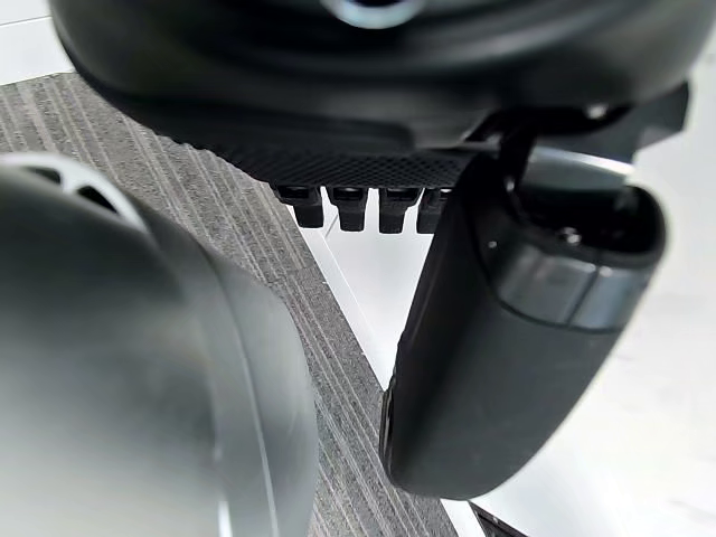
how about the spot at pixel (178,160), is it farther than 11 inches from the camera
yep
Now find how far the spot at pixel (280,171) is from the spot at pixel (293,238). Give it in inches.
20.4 inches
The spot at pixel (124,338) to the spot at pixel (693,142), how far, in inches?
7.2 inches
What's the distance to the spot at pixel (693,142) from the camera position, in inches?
4.8 inches
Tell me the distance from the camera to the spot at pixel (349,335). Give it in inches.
22.8 inches
